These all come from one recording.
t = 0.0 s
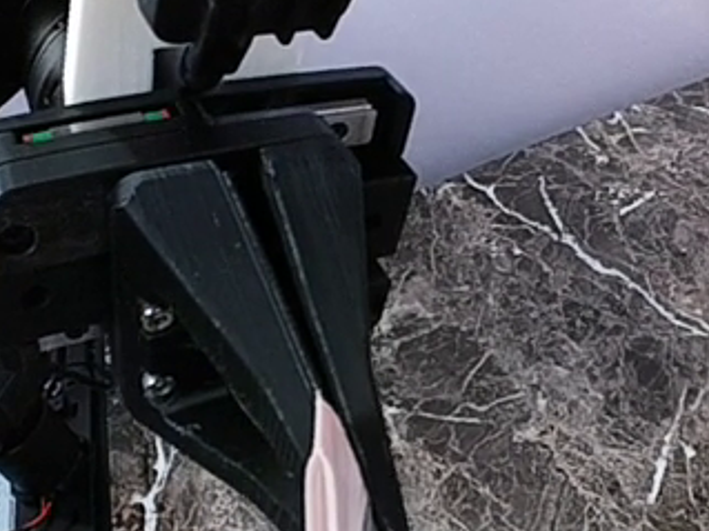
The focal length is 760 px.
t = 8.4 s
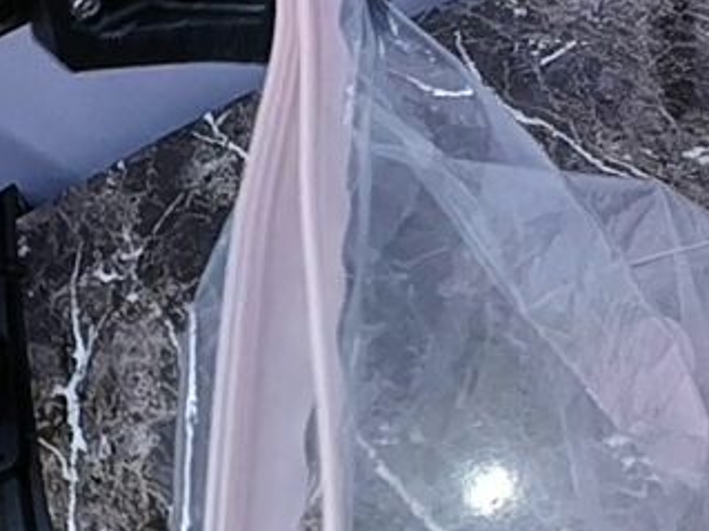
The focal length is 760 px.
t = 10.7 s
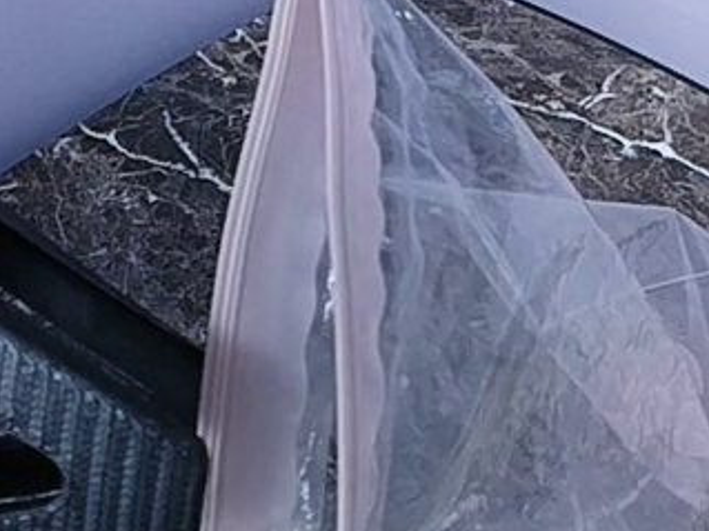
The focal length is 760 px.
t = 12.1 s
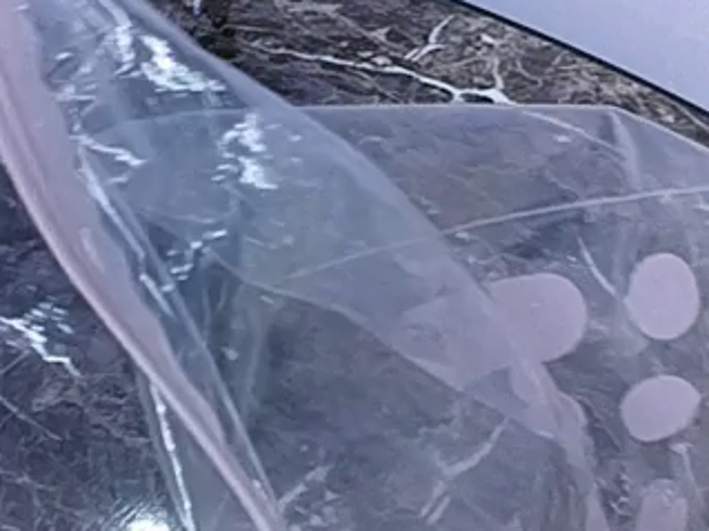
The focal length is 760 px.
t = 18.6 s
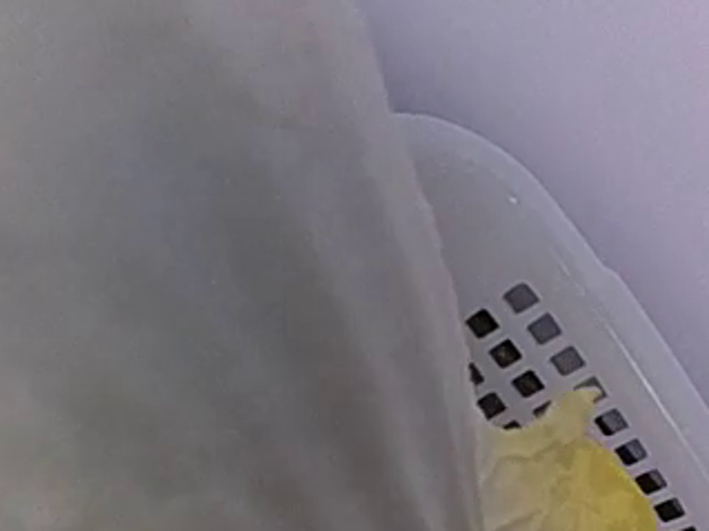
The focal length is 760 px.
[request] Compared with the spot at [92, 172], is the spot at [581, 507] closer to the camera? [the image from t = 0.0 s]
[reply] No
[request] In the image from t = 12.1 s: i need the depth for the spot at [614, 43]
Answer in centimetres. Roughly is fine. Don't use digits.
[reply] Fifty-five centimetres
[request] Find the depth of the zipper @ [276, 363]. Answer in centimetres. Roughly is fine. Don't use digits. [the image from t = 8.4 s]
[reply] Ten centimetres
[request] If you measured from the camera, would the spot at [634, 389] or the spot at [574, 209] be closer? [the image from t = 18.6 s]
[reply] The spot at [634, 389]
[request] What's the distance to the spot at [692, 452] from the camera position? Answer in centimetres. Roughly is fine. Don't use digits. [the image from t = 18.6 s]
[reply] Eighteen centimetres
